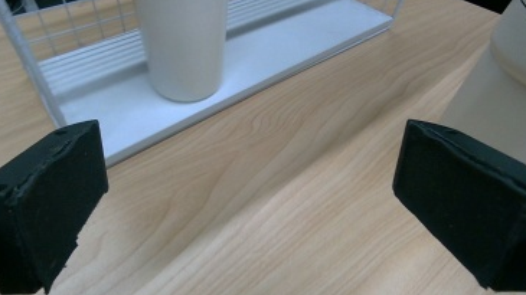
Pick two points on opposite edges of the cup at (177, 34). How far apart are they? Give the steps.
Actual size ≈ 6.2 cm
Edges: (141, 34), (225, 34)
Size in pixels = 225 - 141 = 84 px
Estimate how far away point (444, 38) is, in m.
0.401
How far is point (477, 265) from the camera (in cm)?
6.4
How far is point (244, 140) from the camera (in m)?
0.266
